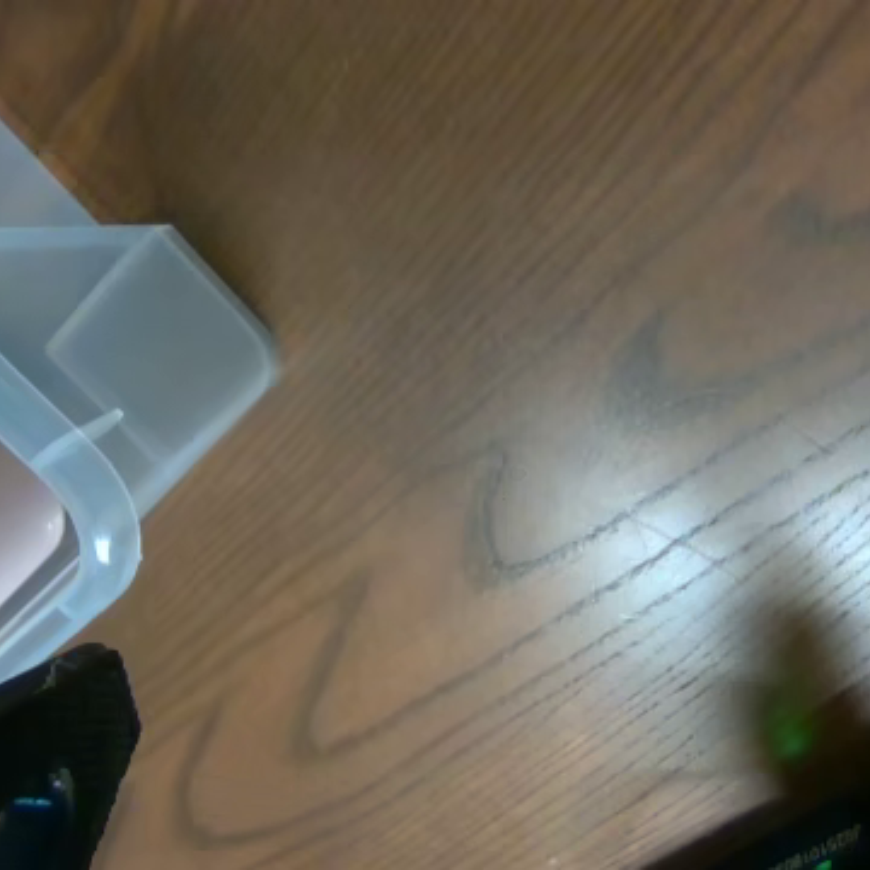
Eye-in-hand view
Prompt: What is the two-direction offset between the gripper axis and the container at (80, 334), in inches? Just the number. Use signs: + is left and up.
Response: 6.4, -0.8

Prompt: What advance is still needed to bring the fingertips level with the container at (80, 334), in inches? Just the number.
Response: 8.6

